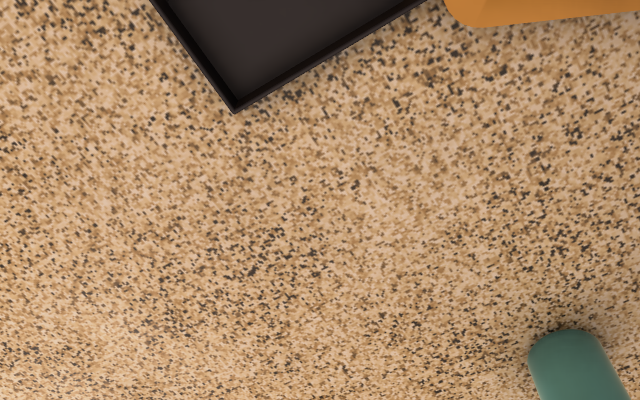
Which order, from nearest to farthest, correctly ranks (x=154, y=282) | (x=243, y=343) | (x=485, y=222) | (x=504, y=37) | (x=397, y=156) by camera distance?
(x=504, y=37) → (x=397, y=156) → (x=485, y=222) → (x=154, y=282) → (x=243, y=343)

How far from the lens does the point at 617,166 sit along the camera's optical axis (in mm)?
368

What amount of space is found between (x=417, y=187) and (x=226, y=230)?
5.13 inches

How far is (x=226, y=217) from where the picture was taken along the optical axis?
1.286 ft

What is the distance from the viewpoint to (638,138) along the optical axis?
35.8 centimetres

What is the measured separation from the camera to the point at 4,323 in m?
0.44

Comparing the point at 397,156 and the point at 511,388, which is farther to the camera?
the point at 511,388

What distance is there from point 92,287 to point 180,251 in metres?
0.07

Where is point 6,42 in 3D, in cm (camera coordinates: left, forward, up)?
(17.7, 33.3, 8.9)

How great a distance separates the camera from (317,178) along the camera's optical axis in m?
0.38

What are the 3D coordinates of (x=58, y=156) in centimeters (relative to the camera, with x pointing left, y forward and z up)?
(16.4, 37.0, 2.7)

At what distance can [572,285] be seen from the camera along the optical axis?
41.8 centimetres

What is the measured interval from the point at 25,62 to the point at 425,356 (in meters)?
0.34

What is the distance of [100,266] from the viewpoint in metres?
0.41

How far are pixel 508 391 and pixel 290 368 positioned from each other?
17.7 centimetres

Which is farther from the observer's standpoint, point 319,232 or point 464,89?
point 319,232

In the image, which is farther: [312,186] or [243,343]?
[243,343]

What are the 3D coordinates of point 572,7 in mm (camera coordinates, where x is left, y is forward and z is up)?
(-124, 290, 95)

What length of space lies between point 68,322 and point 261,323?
0.477 feet

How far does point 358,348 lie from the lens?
0.45 m

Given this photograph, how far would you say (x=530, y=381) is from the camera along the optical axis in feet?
1.54

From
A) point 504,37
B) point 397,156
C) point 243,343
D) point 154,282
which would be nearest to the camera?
point 504,37

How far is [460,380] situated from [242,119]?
0.27 m
